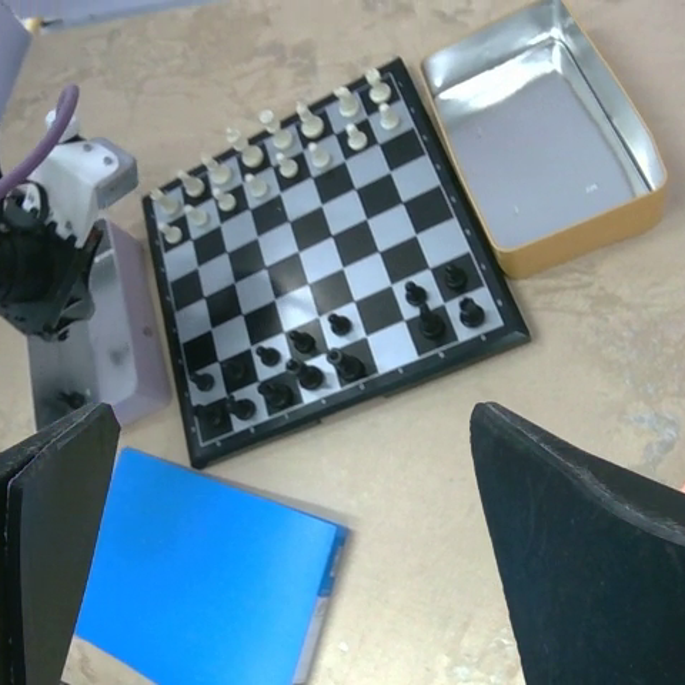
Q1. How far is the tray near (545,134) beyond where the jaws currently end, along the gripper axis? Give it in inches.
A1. Counting only the direction the gripper points, the tray near (545,134) is ahead of the jaw tips by 13.8 in.

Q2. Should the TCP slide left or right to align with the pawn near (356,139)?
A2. With the gripper as reference, the pawn near (356,139) sits to the right.

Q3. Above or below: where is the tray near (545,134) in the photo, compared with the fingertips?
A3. In the photo, the tray near (545,134) is above the fingertips.

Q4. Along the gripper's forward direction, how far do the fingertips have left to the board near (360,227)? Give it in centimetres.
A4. Measured along the approach axis, the fingertips are short of the board near (360,227) by 31.4 cm.

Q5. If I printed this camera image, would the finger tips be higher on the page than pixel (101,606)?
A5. Yes.

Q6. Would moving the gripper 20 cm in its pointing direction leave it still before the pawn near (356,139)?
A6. Yes

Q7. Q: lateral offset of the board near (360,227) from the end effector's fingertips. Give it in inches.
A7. Taken left-right from the claw, the board near (360,227) is located 2.1 in right.

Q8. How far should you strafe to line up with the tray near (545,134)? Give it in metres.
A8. Compared with the fingertips, the tray near (545,134) sits off to the side by 0.194 m right.

